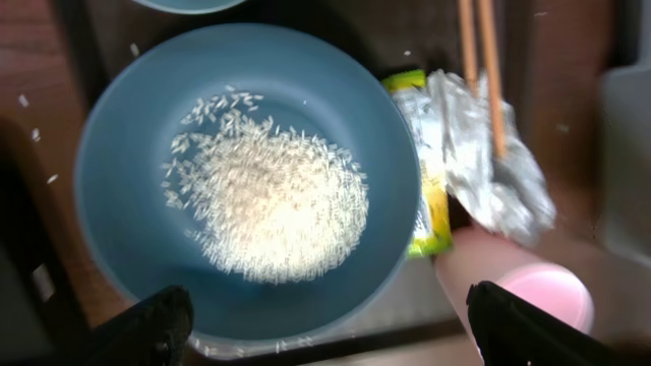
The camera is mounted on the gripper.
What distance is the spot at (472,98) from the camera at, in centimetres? roughly 20.5 centimetres
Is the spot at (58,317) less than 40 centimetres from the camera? yes
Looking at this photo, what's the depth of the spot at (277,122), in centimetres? roughly 23.0 centimetres
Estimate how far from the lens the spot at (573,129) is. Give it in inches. roughly 10.2 inches
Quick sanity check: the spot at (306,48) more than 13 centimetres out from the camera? yes
